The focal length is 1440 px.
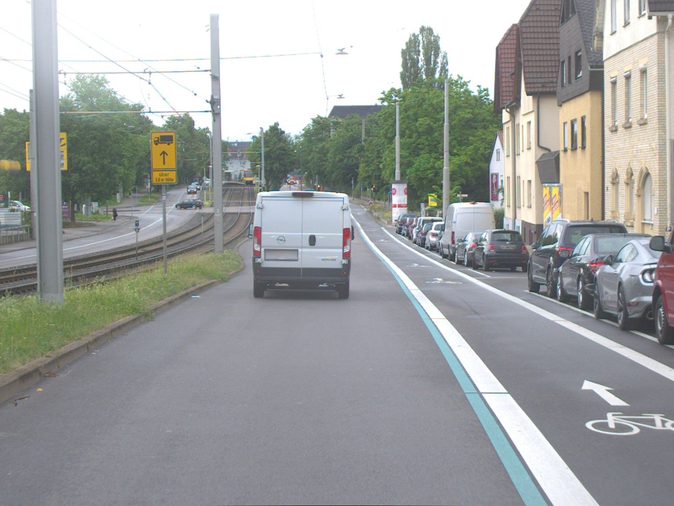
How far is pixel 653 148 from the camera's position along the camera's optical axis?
1857 inches

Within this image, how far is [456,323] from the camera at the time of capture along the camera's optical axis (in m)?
22.5

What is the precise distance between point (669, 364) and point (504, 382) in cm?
280

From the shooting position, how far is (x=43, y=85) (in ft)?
63.8

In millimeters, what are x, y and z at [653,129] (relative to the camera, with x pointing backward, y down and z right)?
(-47043, -3986, 10298)

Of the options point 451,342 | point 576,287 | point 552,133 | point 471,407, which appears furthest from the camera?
point 552,133

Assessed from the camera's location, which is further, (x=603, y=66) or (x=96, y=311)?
(x=603, y=66)

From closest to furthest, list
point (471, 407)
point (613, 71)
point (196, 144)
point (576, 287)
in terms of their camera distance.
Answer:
point (471, 407), point (576, 287), point (196, 144), point (613, 71)

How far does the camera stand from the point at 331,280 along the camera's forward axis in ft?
94.2

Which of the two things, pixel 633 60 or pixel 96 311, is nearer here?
pixel 96 311

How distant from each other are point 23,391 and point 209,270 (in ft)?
79.0

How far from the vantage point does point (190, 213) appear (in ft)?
113

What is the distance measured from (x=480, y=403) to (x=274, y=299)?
16.5 meters

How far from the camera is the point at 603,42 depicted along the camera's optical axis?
177 feet

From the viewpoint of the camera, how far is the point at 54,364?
46.7 feet

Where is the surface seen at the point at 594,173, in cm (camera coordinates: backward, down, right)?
(-5972, -324, 1063)

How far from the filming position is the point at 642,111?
162 ft

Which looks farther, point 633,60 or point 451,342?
point 633,60

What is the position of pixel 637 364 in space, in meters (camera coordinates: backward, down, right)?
(-16.16, 1.24, 3.36)

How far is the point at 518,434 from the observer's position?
34.9ft

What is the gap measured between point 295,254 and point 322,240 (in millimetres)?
613

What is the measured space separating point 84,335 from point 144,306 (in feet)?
17.4

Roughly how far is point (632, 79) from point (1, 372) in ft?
133
